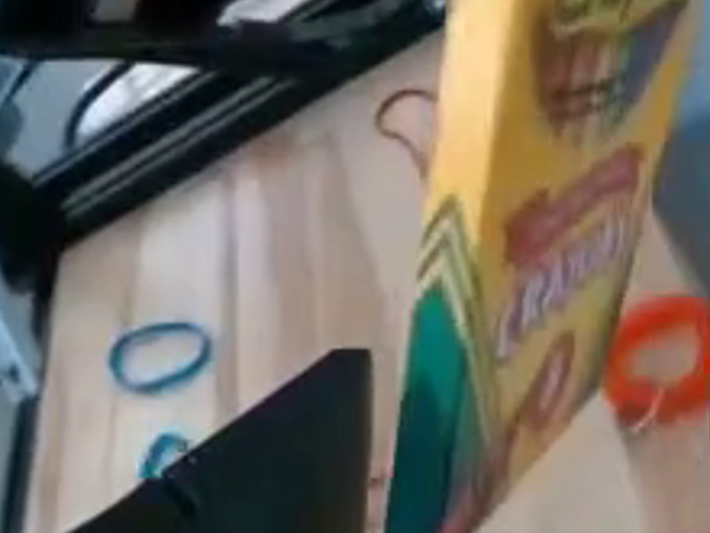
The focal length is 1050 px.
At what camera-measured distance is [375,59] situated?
0.611 m

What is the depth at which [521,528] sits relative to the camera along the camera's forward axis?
39.5 cm

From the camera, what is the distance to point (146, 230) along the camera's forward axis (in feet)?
2.165

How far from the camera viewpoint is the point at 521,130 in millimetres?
107

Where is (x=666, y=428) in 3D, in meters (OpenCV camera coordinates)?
(0.115, 0.059, 0.381)

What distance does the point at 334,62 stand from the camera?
61.0cm

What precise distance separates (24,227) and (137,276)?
9.4cm

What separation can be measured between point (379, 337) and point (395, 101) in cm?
15.5

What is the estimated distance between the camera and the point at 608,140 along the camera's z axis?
4.96 inches

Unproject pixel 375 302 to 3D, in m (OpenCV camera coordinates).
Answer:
(0.011, 0.017, 0.507)

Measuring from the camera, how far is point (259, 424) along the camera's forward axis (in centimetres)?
8.6

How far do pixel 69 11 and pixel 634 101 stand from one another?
11.2cm

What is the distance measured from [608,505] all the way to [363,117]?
288mm

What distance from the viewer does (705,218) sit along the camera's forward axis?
0.423m

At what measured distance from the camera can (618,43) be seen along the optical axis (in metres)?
0.119

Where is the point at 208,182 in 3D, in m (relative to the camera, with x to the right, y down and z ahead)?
(-0.088, -0.052, 0.649)

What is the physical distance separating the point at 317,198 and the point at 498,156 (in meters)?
0.474
